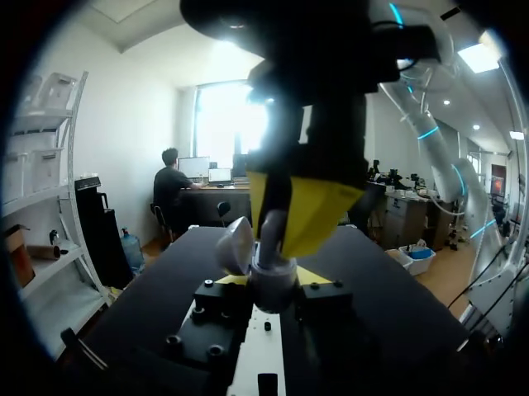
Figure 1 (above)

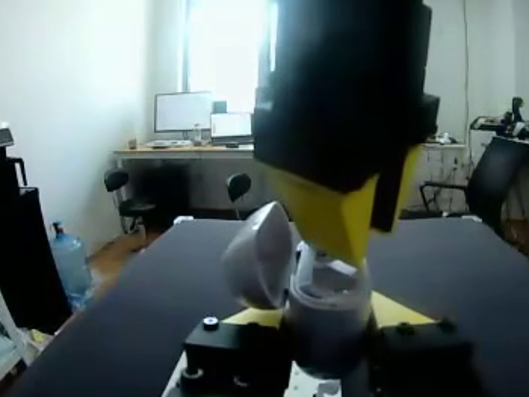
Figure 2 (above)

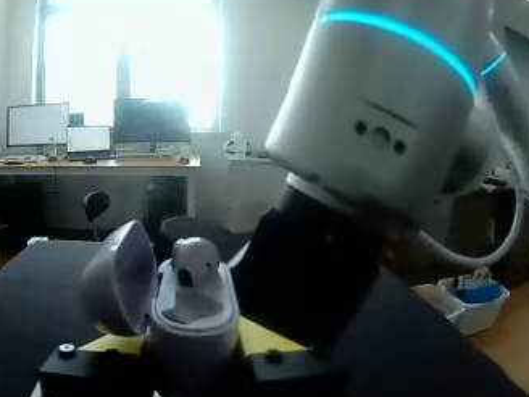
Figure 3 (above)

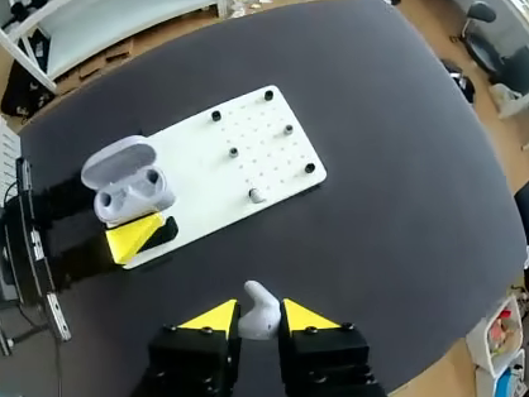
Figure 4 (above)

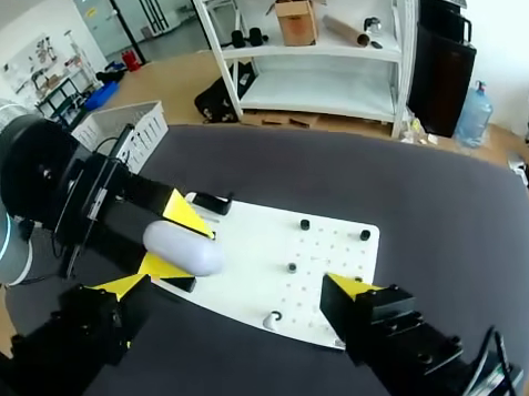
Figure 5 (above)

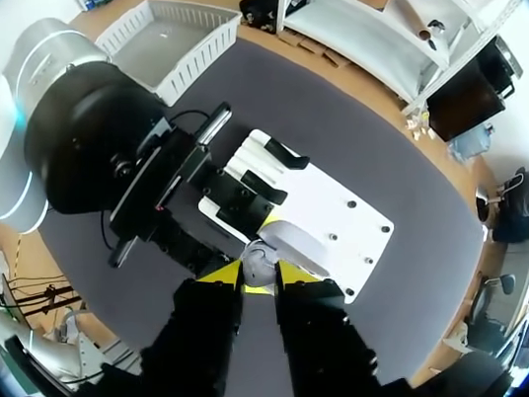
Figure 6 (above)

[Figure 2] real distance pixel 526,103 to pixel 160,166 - 3.43 metres
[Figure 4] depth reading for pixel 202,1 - 1.15 metres
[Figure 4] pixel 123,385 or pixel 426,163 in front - Pixel 123,385
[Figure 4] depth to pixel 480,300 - 0.32 metres
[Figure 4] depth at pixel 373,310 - 0.32 metres
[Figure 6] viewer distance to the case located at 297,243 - 0.11 metres
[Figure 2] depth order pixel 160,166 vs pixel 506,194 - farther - Pixel 160,166
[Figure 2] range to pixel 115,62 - 2.24 metres
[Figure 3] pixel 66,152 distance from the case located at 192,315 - 2.49 metres
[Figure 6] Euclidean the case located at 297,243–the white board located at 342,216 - 0.24 metres
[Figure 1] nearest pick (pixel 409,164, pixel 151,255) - Pixel 151,255
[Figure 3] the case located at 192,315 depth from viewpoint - 0.09 metres
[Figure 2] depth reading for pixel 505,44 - 2.06 metres
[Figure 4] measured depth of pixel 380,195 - 0.35 metres
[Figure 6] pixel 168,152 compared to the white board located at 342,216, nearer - Pixel 168,152
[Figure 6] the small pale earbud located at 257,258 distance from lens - 0.10 metres
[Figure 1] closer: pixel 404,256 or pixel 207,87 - Pixel 404,256
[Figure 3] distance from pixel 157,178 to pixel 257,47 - 1.36 metres
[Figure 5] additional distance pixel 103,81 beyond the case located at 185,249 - 3.02 metres
